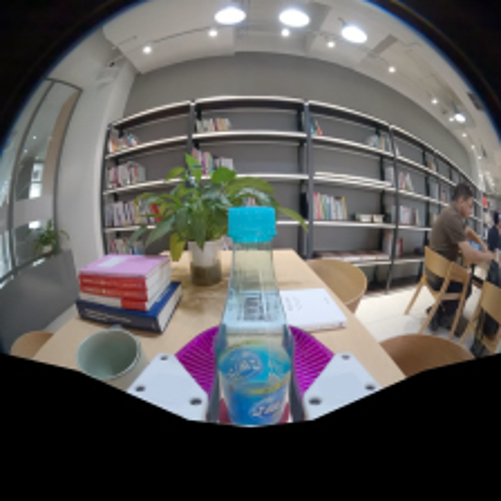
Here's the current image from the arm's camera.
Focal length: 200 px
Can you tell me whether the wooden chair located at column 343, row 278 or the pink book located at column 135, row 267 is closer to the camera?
The pink book.

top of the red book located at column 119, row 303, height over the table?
0.066 m.

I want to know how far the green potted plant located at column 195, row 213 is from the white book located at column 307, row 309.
0.323 m.

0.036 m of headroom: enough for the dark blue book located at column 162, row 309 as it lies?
No.

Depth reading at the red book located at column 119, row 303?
0.319 m.

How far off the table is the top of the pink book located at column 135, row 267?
0.121 m.

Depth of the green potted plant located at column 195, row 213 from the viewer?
0.423 m.

